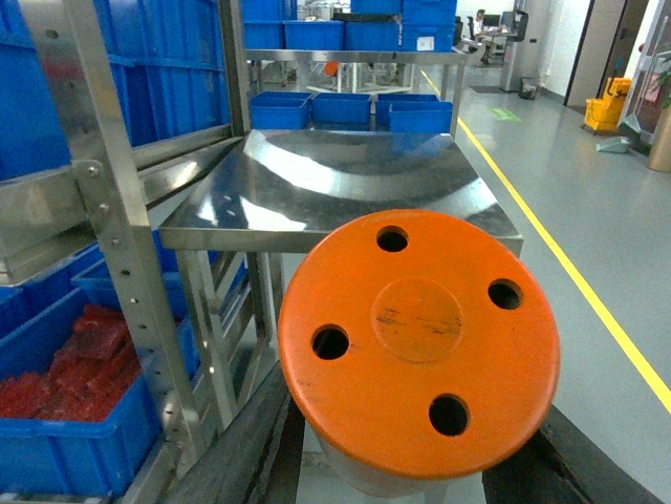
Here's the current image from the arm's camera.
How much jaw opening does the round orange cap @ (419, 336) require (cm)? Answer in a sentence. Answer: The round orange cap @ (419, 336) is approximately 4.4 cm in width.
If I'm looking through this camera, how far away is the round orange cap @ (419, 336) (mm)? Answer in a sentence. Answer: Looking through the camera, the round orange cap @ (419, 336) is about 65 mm away.
